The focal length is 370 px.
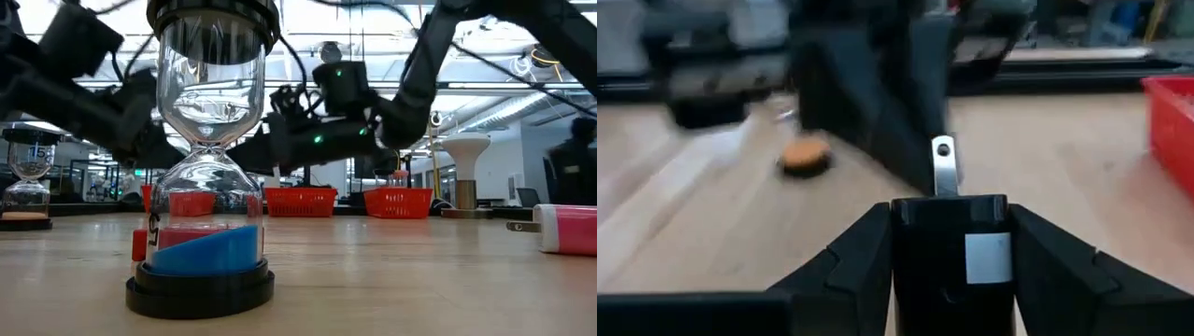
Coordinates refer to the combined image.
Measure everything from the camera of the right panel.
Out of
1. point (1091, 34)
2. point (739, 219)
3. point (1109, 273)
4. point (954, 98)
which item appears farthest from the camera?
point (1091, 34)

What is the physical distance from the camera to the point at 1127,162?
278mm

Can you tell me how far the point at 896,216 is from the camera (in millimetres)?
96

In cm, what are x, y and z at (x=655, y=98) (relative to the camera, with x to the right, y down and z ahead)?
(-28.2, -8.2, 44.2)

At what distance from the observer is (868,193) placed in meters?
0.267

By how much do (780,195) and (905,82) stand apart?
156 millimetres

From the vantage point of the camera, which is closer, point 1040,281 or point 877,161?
point 1040,281

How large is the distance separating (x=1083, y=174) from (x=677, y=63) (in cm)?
26.2

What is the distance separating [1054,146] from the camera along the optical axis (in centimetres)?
30.8

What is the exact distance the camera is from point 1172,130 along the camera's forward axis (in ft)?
0.816

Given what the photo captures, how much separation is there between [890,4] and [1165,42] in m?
3.723

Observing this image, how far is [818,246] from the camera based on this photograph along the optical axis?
0.736 ft

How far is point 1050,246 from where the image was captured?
2.97 inches

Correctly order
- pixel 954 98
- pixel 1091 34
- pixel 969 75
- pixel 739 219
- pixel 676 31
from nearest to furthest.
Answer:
1. pixel 676 31
2. pixel 969 75
3. pixel 739 219
4. pixel 954 98
5. pixel 1091 34

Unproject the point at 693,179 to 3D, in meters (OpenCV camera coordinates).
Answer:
(-0.160, 0.009, 0.298)

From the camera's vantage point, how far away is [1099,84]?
0.393m

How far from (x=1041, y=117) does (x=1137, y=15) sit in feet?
10.796

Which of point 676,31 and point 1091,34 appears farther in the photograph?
point 1091,34

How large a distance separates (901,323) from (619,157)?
0.351 metres

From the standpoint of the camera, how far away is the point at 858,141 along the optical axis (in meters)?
0.159

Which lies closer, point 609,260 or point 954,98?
point 609,260

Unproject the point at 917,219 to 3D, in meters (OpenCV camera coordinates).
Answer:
(0.006, 0.013, 0.094)

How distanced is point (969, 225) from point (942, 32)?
0.104 meters
